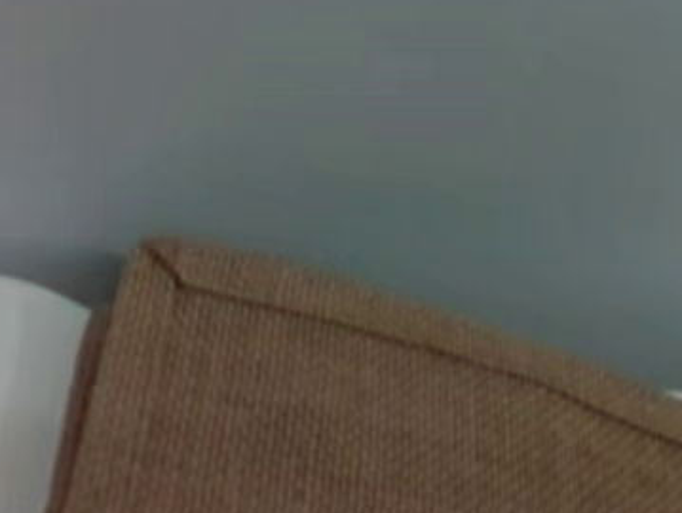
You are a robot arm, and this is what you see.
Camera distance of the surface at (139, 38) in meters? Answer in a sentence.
The camera is separated from the surface at (139, 38) by 0.261 metres.
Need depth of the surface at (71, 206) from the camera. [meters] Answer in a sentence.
Along the camera's viewing axis, the surface at (71, 206) is 0.290 metres out.
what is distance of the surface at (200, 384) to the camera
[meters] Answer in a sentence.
Seen from the camera, the surface at (200, 384) lies at a depth of 0.258 metres.
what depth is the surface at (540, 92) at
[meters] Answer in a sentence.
Looking through the camera, the surface at (540, 92) is about 0.287 metres away.
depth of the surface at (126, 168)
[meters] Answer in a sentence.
The estimated depth of the surface at (126, 168) from the camera is 0.285 metres.
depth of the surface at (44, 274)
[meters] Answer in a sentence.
Relative to the camera, the surface at (44, 274) sits at a depth of 0.302 metres.
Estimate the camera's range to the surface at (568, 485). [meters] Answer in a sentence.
Along the camera's viewing axis, the surface at (568, 485) is 0.283 metres out.
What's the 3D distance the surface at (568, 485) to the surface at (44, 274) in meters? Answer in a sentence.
Measured in 3D, the distance from the surface at (568, 485) to the surface at (44, 274) is 0.143 metres.
